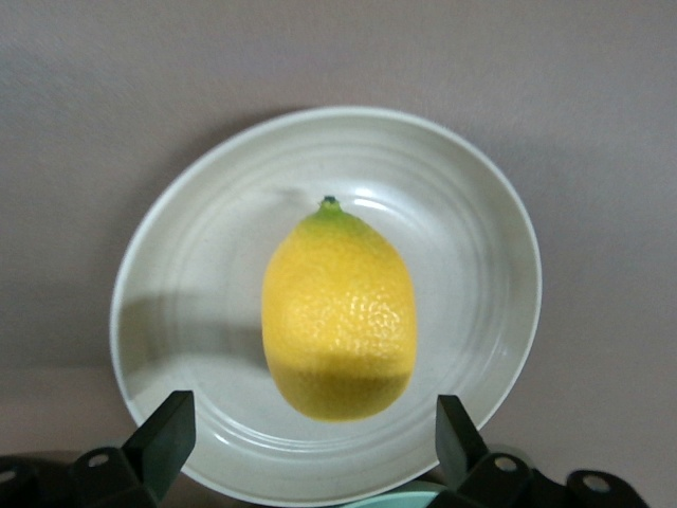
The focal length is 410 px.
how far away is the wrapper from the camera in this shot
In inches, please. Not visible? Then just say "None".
None

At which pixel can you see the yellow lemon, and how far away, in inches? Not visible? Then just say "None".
(340, 312), 6 inches

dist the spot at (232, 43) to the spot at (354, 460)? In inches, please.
8

